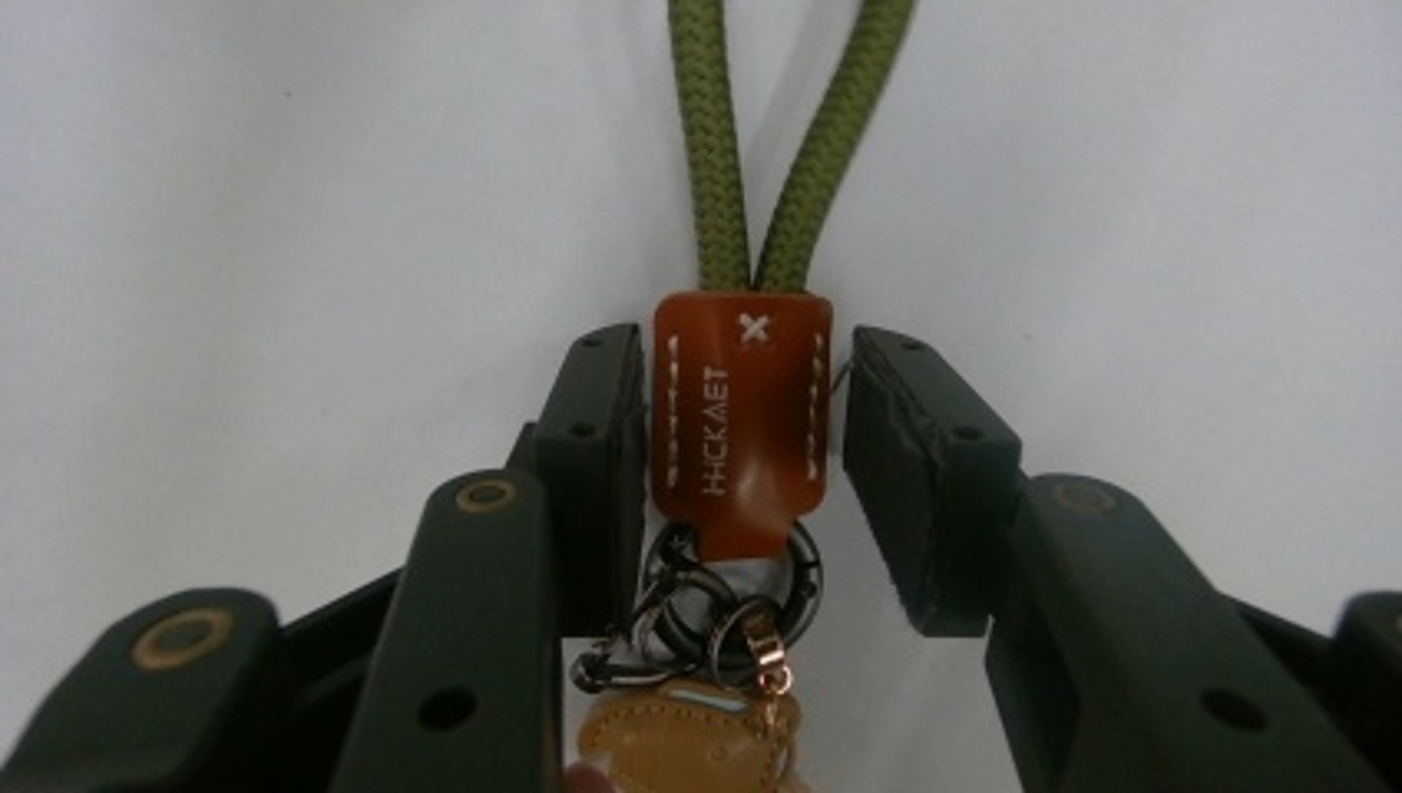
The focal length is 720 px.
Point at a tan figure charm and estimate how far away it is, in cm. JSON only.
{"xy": [692, 738], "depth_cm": 10.1}
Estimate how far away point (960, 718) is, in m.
0.127
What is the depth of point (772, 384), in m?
0.092
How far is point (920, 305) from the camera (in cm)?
11.3
